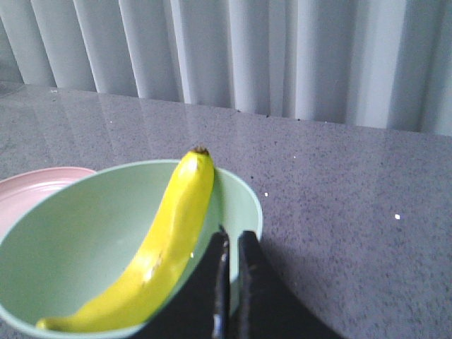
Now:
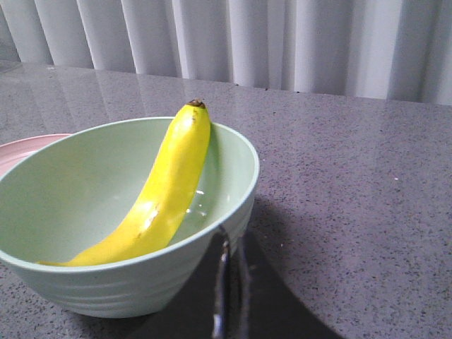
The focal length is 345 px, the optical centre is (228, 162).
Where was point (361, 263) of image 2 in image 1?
[363, 309]
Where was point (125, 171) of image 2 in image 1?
[129, 212]
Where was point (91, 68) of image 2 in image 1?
[94, 90]
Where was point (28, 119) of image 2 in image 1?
[32, 147]
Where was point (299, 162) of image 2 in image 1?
[301, 197]
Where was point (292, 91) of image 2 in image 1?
[293, 118]
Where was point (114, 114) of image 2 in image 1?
[117, 142]
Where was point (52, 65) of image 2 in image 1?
[55, 87]
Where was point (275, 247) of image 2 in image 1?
hidden
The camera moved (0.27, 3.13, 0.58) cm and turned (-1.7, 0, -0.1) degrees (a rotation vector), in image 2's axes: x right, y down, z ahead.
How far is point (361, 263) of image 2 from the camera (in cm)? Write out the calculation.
In image 1: (363, 309)
Lens distortion: small
Without the rotation = (363, 309) rotated by (1.7, 0, 0.1) degrees = (361, 297)
Shift in y = 297 - 263 = 34 px
Pixels from centre = 297 - 162 = 135 px
Depth = (focal length × move down - pixels from centre × move ahead) / shift = (345 × 3.13 - 135 × 0.58) / 34 = (1079.85 - 78.3) / 34 = 1001.55 / 34 = 29.5 cm
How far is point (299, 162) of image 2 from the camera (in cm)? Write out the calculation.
In image 1: (301, 197)
Lens distortion: small
Without the rotation = (301, 197) rotated by (1.7, 0, 0.1) degrees = (301, 187)
Shift in y = 187 - 162 = 25 px
Pixels from centre = 187 - 162 = 25 px
Depth = (focal length × move down - pixels from centre × move ahead) / shift = (345 × 3.13 - 25 × 0.58) / 25 = (1079.85 - 14.5) / 25 = 1065.35 / 25 = 42.6 cm
